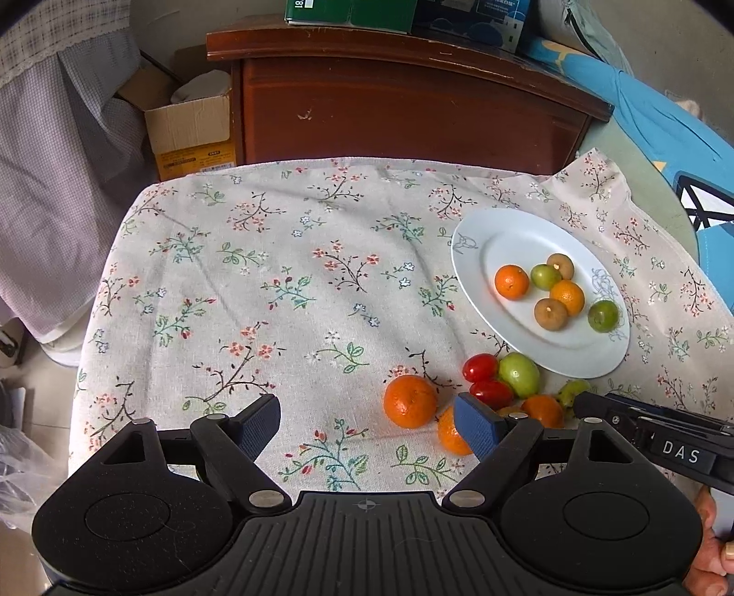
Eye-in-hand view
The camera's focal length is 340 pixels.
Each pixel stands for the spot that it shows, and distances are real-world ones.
As the crow flies, pixel (286,197) to pixel (327,298) is 130 millimetres.
Relative to the camera, the plain cardboard box at pixel (193,129) is deeper than the cabinet at pixel (404,110) by 57 millimetres.
Between the cabinet at pixel (404,110) and the plain cardboard box at pixel (193,129), the distance is 286 millimetres.
Out of pixel (484,365) and pixel (412,298), the one further from the camera is pixel (412,298).
The picture puts the tablecloth at pixel (285,294) at a depth of 251 millimetres.
Of pixel (312,132) and pixel (327,298), the one nearer the lens is pixel (327,298).
From pixel (484,365) to the tablecloth at pixel (285,294) it is 152 millimetres.
